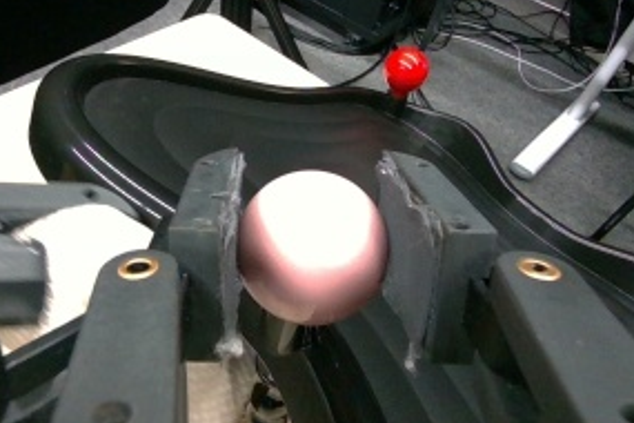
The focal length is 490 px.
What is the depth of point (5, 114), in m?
0.476
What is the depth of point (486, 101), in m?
1.598
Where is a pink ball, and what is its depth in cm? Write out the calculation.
Position in the image: (310, 248)
Opposite edges: (312, 170), (312, 323)
Size in pixels = 323 - 170 = 153 px
Physical size ≈ 2.9 cm
Distance = focal length * physical size / size in pixels = 490 * 2.9 / 153 = 9.3 cm
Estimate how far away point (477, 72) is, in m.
1.707
